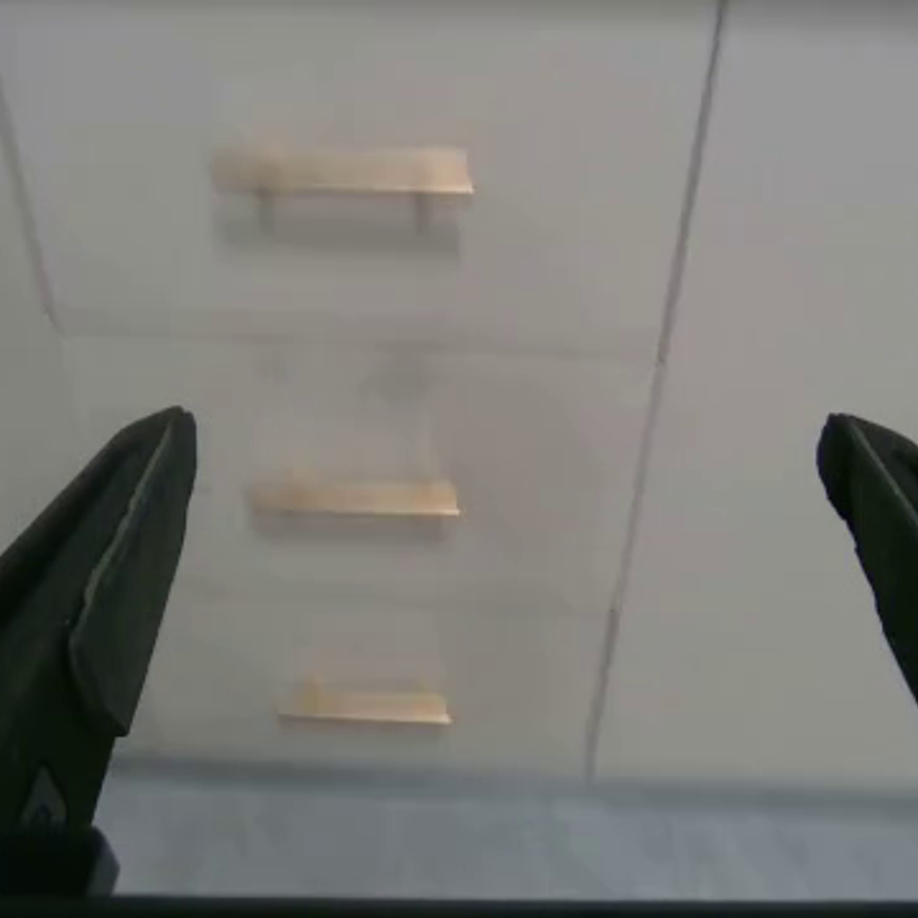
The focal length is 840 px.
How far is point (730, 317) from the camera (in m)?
0.526
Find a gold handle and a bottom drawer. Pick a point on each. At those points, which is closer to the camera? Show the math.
Gold handle: at (317, 498), depth ≈ 61.5 cm
Bottom drawer: at (266, 659), depth ≈ 72.4 cm
Depths: 61.5 < 72.4
Closer: gold handle
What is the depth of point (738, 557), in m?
0.642
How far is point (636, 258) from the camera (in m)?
0.506
